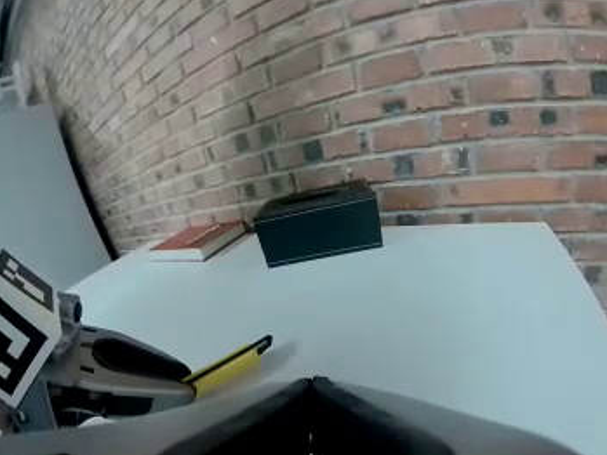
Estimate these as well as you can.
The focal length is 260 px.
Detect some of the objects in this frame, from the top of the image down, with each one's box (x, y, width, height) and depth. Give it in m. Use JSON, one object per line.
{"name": "black box", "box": [252, 181, 131, 86], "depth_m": 0.407}
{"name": "red book", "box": [150, 222, 95, 40], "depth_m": 0.594}

